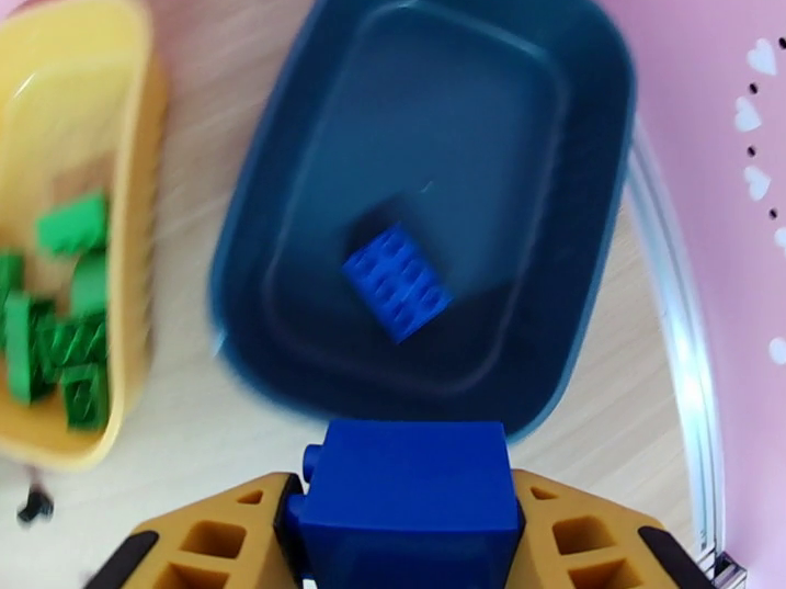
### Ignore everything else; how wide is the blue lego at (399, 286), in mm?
It measures about 36 millimeters.

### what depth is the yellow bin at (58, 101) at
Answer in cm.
Somewhere near 22.2 centimeters.

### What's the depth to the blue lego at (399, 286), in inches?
Depth: 9.0 inches.

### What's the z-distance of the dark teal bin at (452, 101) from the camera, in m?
Around 0.253 meters.

